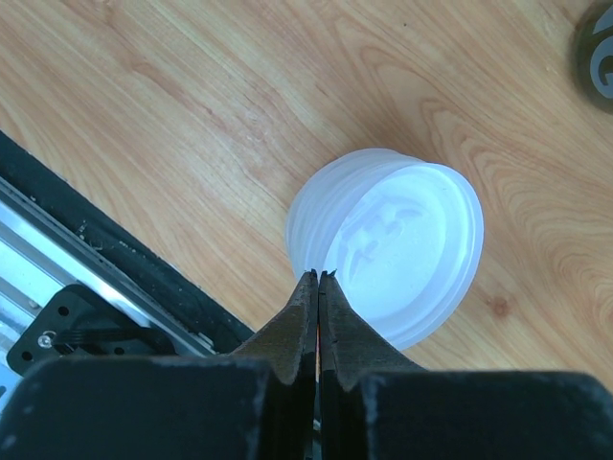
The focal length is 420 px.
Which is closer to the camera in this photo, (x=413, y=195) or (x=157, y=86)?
(x=413, y=195)

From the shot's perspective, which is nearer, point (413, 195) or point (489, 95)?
point (413, 195)

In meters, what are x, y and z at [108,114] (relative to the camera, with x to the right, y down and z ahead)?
(-0.107, -0.063, 0.229)

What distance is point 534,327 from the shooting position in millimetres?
255

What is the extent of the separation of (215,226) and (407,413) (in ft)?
0.726

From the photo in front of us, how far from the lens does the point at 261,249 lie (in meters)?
0.246

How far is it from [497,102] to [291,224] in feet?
0.432

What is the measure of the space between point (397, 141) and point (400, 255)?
0.071 metres

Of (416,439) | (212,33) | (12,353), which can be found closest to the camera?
(416,439)

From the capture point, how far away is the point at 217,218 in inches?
9.53

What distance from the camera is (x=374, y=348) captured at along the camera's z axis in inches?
3.26

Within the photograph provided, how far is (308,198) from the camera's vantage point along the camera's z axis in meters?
0.224

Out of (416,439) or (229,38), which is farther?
(229,38)

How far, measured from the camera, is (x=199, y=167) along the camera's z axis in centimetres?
23.5

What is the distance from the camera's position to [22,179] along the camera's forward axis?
253 millimetres

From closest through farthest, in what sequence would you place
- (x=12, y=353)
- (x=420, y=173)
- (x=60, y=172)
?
(x=420, y=173)
(x=60, y=172)
(x=12, y=353)

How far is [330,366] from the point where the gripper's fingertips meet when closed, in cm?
7.7

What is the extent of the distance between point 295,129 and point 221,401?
208 mm

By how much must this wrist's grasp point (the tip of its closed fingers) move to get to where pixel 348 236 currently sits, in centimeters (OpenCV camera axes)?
(1.4, -1.6, 3.5)

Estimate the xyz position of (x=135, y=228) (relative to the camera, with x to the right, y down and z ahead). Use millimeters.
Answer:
(-99, -1, 244)

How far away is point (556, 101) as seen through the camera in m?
0.221

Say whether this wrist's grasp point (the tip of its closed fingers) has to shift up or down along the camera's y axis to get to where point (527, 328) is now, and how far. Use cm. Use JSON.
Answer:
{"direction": "down", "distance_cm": 4.3}

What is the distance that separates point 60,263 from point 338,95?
192 mm

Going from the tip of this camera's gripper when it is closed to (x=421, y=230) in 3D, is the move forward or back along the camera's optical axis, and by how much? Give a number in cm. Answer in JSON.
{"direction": "forward", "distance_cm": 4.2}

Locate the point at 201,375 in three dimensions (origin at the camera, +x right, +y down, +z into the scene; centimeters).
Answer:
(-0.8, 1.2, 3.4)

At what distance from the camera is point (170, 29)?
21.7 centimetres
